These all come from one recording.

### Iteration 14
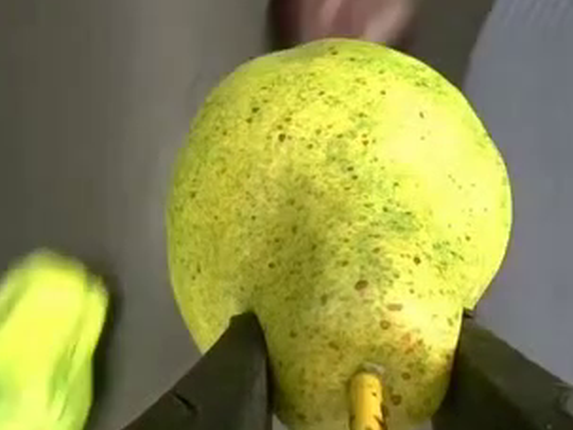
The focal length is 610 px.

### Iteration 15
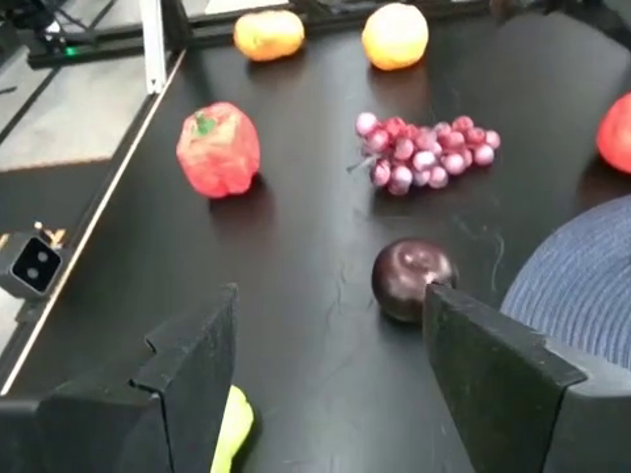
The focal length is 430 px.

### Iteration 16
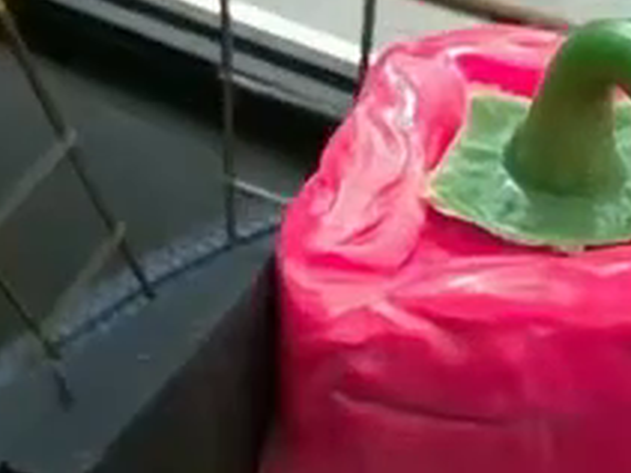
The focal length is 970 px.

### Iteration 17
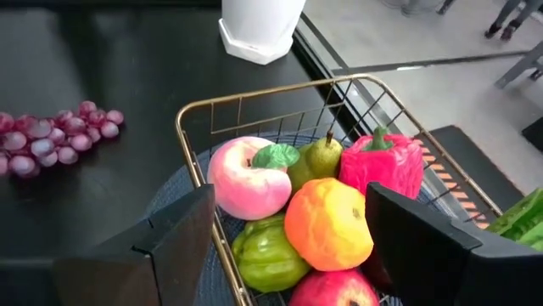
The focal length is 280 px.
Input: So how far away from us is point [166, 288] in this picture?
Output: It's roughly 66 millimetres from the lens.
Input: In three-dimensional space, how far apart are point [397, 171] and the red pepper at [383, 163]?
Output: Roughly 12 millimetres.
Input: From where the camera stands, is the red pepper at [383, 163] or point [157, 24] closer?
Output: Going with the red pepper at [383, 163].
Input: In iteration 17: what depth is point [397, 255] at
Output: Point [397, 255] sits about 83 millimetres away.
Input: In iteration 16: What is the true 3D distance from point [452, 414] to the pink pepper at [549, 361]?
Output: Roughly 10 millimetres.
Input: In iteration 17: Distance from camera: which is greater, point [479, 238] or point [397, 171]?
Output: Point [397, 171], by depth.
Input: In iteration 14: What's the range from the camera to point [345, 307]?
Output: Estimated at 87 millimetres.
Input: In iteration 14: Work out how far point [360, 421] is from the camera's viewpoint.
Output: Estimated at 79 millimetres.
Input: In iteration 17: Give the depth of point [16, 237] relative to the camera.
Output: Depth: 245 millimetres.
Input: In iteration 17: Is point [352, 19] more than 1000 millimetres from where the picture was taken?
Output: yes
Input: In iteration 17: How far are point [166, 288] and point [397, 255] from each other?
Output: About 66 millimetres, straight-line.
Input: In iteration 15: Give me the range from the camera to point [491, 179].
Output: Maybe 386 millimetres.
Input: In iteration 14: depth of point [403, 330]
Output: 85 millimetres or so.
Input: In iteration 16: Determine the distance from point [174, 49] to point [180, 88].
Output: Close to 14 millimetres.
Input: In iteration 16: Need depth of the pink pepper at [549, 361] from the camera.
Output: It's about 87 millimetres away.
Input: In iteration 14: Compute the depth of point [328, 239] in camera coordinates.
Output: About 94 millimetres from the camera.
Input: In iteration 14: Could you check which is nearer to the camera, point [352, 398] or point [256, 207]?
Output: The closer one is point [352, 398].
